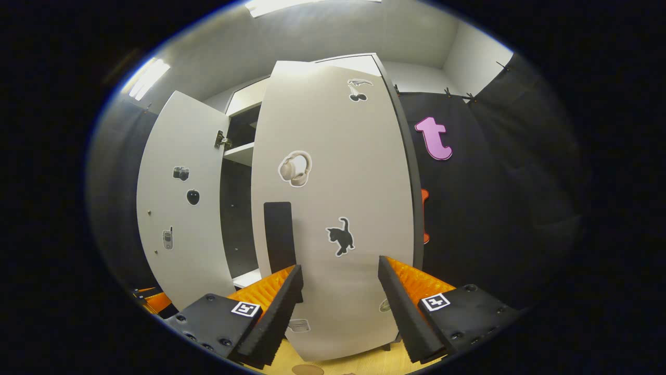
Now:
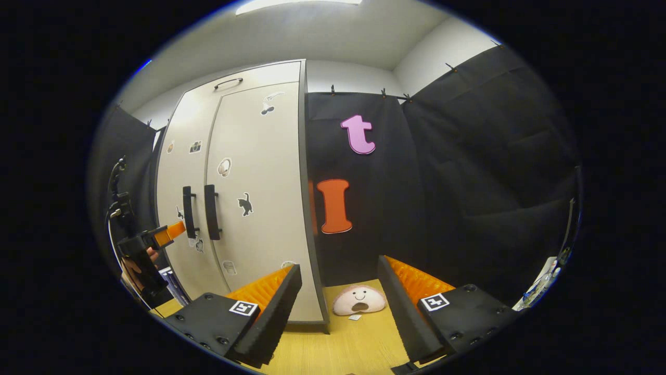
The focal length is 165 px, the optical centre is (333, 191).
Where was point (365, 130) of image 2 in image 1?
[440, 133]
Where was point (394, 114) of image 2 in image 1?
[464, 116]
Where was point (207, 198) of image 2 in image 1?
[278, 222]
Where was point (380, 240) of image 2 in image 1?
[455, 256]
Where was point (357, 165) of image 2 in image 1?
[437, 173]
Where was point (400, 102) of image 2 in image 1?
[466, 102]
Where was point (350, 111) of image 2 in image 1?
[420, 113]
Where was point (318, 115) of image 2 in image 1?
hidden
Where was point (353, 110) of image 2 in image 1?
[422, 111]
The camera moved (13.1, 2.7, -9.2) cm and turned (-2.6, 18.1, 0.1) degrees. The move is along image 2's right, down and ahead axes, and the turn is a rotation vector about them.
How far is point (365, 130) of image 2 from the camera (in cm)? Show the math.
Match in image 1: (440, 133)
Lens distortion: too large to triangulate
Depth by eye: about 90.1 cm
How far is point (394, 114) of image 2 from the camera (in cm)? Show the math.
Match in image 1: (464, 116)
Lens distortion: too large to triangulate
Depth by eye: about 92.3 cm
